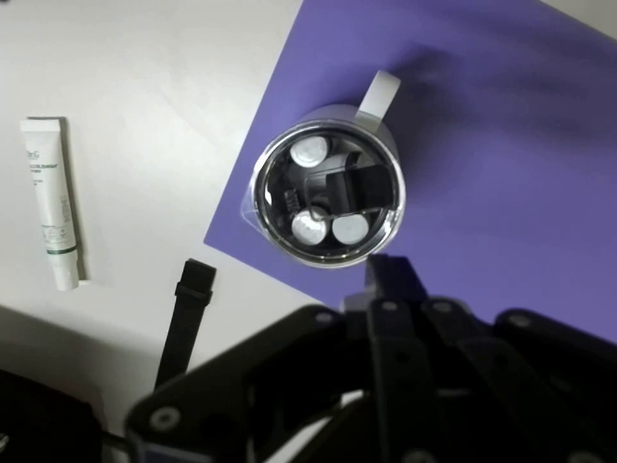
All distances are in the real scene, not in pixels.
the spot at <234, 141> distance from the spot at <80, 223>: 0.158 m
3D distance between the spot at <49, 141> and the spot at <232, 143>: 0.147 m
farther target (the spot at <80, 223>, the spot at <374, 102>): the spot at <80, 223>
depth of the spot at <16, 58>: 0.363 m
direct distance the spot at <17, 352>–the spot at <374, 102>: 0.427 m
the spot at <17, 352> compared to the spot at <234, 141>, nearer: the spot at <234, 141>
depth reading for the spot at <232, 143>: 0.362 m
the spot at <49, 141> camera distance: 0.371 m
